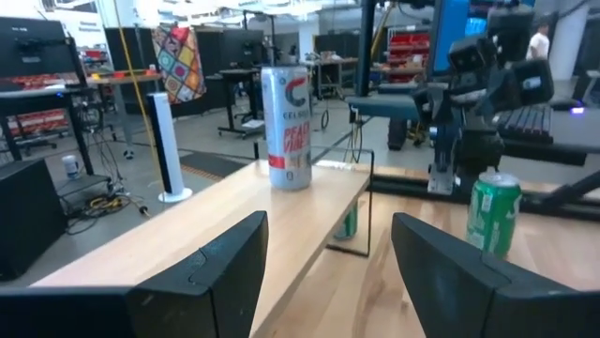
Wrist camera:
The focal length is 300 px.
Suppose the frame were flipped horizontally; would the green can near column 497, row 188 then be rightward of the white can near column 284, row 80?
no
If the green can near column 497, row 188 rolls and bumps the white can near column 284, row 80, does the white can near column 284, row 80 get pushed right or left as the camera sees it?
left
